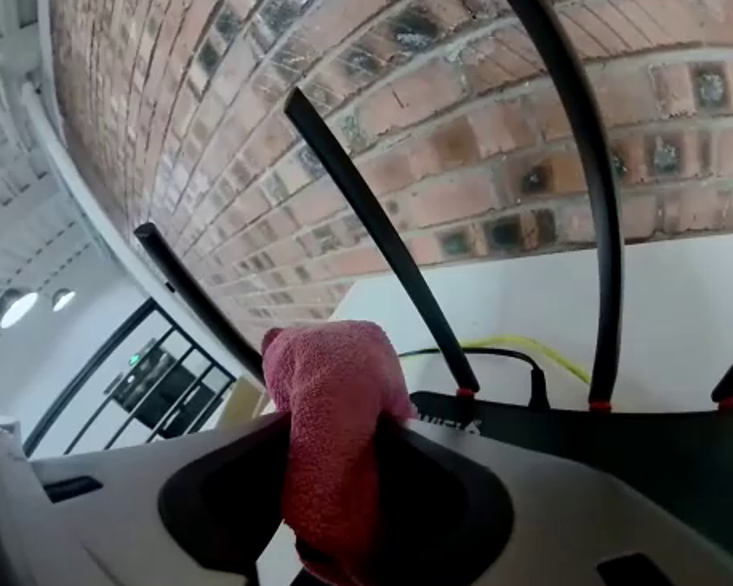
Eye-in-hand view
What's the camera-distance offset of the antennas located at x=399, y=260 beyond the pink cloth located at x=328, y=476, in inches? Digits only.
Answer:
1.7
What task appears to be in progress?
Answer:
The gripper appears to be wiping or dusting a router with the fabric it is holding.
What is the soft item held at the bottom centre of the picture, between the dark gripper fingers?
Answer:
It is a pink cloth.
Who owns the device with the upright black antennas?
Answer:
The photo does not show who owns the device, so I cannot tell.
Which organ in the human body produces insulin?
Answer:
The pancreas produces insulin.
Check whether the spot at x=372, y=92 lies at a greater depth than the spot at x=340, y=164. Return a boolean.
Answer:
true
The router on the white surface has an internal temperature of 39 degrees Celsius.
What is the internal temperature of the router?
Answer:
The internal temperature of the router is 39 degrees Celsius.
